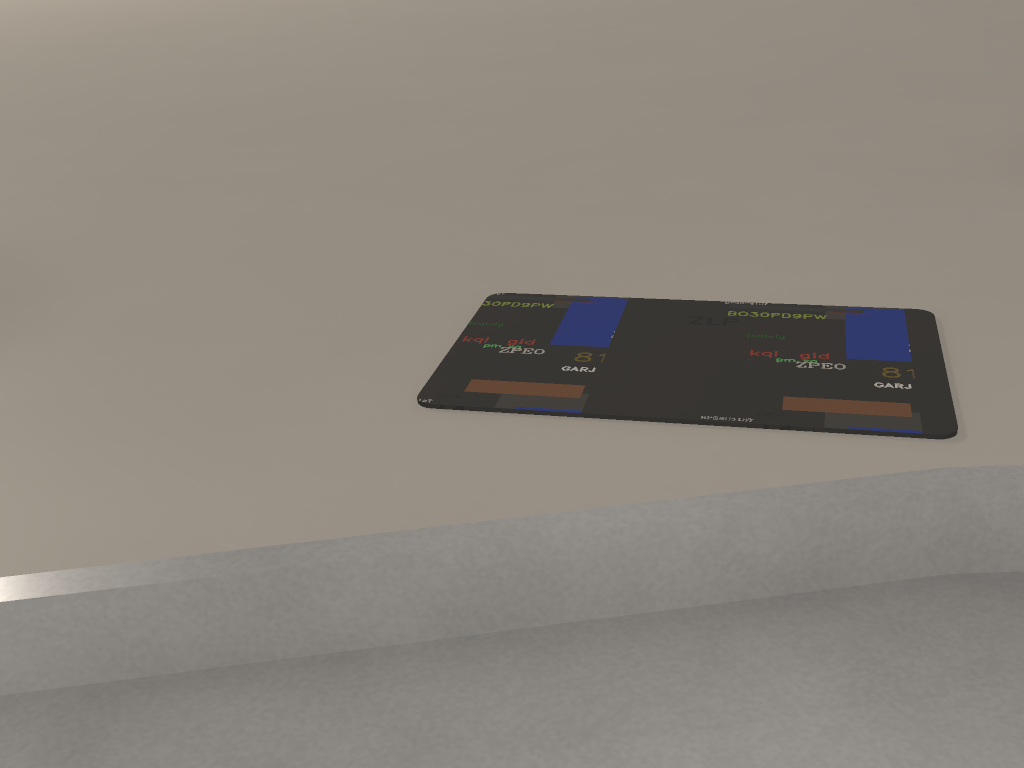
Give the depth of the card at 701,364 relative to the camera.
21.6 cm.
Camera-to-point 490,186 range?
33.3 cm.
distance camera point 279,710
13.2 cm.
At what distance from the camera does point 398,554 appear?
13.7 cm.
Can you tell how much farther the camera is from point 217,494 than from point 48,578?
4.7 cm.
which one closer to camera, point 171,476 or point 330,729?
Point 330,729.
